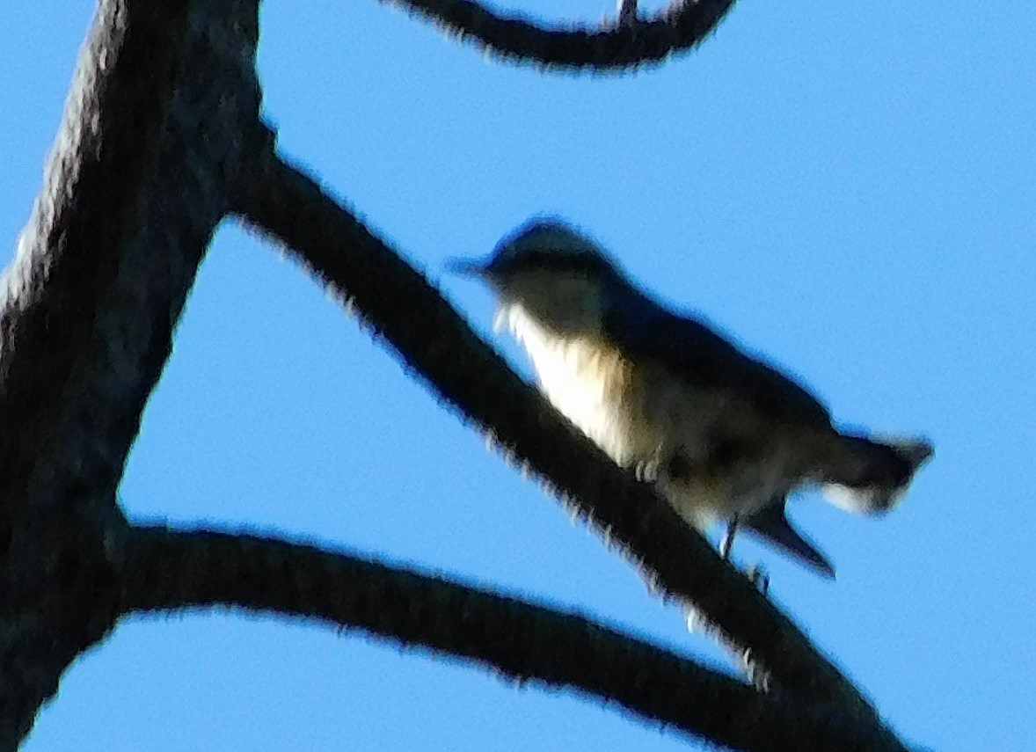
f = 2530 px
camera to the bird distance pls About 535 mm
camera to the spot at x=145, y=168 distance pls About 326 mm
camera to the spot at x=159, y=171 distance pls About 329 mm
camera to the spot at x=91, y=563 distance pls About 321 mm
camera to the spot at x=168, y=247 distance pls About 331 mm
